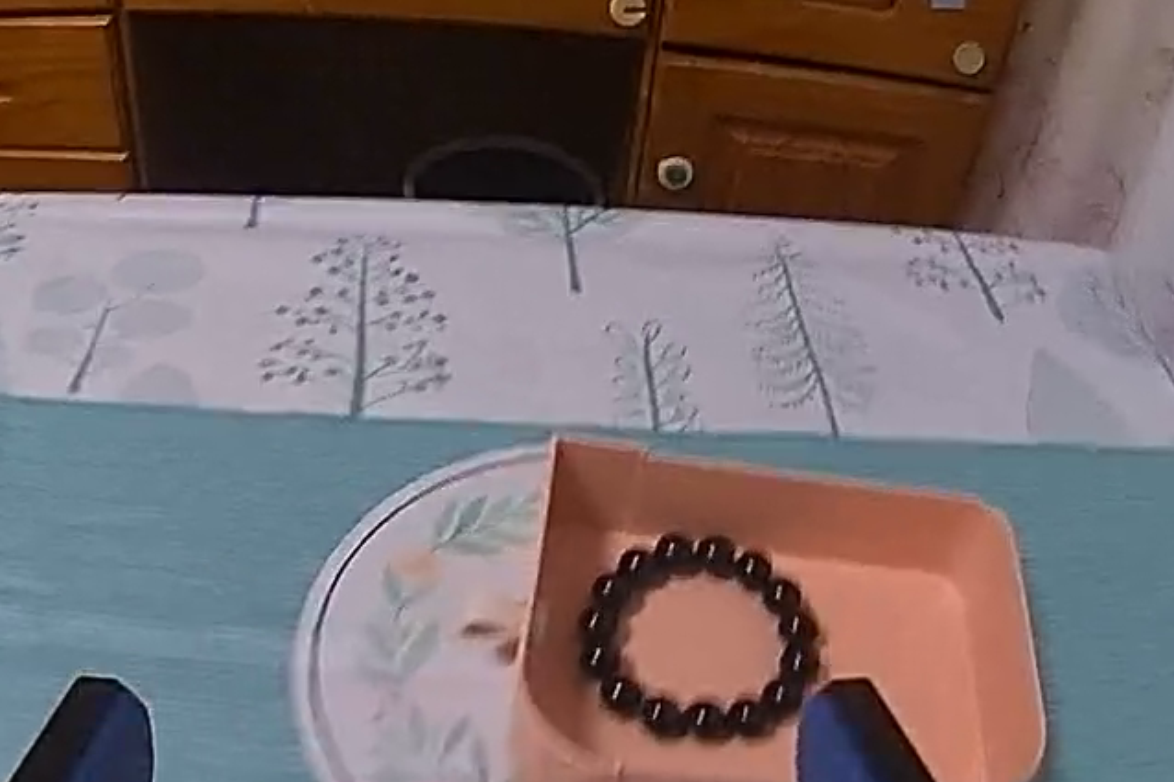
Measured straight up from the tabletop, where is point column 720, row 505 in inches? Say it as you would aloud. one inch
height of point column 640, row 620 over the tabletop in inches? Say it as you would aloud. zero inches
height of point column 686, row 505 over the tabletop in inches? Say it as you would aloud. one inch
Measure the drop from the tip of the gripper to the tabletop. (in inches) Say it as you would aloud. nine inches
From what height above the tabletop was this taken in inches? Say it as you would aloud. fourteen inches
